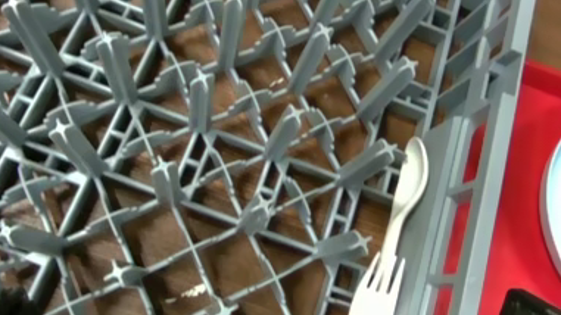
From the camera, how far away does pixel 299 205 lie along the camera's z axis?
1.045ft

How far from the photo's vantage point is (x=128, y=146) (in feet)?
0.993

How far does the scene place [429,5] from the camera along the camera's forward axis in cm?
29.2

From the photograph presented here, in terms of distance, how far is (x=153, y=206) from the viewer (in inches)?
12.07

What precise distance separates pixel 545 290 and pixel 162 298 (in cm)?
26.8

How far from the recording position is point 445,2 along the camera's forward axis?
0.393 meters

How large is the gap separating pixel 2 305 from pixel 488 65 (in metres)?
0.285

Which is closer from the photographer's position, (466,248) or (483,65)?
(466,248)

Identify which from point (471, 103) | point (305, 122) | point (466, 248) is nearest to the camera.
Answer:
point (466, 248)

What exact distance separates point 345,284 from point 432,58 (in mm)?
192

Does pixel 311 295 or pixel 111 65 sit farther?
pixel 311 295

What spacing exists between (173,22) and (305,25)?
0.102 meters

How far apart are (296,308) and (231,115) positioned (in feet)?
0.443

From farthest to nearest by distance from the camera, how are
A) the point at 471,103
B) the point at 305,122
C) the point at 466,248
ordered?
the point at 305,122, the point at 471,103, the point at 466,248

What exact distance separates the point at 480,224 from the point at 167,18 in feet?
0.753

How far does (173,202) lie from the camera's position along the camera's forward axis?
0.303 metres

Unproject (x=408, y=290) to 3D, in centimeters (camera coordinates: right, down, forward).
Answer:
(7.4, 7.7, 28.1)

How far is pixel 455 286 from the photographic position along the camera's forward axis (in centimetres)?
24.0

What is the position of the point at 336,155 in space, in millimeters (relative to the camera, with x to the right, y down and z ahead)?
(40, -2, 345)

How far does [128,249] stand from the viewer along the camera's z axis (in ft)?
0.973

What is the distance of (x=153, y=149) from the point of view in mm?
320

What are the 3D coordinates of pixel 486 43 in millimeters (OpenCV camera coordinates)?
(135, -75, 313)

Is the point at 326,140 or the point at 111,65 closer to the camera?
the point at 111,65
